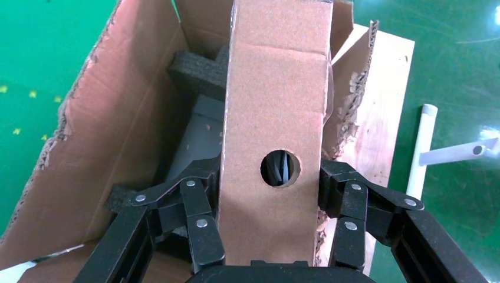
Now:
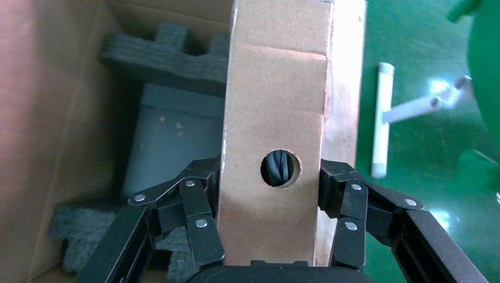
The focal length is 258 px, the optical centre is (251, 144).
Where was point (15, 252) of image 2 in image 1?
[81, 214]
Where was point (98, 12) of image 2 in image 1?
[175, 33]
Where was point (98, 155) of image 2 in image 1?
[151, 149]
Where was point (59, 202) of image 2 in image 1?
[117, 182]
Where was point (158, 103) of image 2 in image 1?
[208, 113]
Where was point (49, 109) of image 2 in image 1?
[126, 105]
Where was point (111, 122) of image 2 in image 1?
[166, 123]
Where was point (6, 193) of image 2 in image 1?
[86, 165]
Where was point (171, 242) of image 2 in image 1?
hidden
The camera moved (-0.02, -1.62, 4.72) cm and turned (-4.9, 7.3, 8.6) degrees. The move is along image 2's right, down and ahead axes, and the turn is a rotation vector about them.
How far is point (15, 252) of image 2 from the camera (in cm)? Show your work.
In image 1: (81, 214)
Lens distortion: small
Without the rotation = (81, 214) rotated by (4.9, -7.3, -8.6) degrees = (47, 225)
Disparity in x = 47 − 15 = 32 px
Pixels from centre = 47 − 251 = -204 px
Depth = (focal length × move right − pixels from centre × move ahead) ÷ disparity = (258 × (-0.02) − (-204) × 4.72) ÷ 32 = (-5.16 − (-962.88)) ÷ 32 = 957.72 ÷ 32 = 29.9 cm
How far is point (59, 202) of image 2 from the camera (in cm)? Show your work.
In image 1: (117, 182)
Lens distortion: small
Without the rotation = (117, 182) rotated by (4.9, -7.3, -8.6) degrees = (81, 185)
Disparity in x = 81 − 59 = 22 px
Pixels from centre = 81 − 251 = -170 px
Depth = (focal length × move right − pixels from centre × move ahead) ÷ disparity = (258 × (-0.02) − (-170) × 4.72) ÷ 22 = (-5.16 − (-802.4)) ÷ 22 = 797.24 ÷ 22 = 36.2 cm
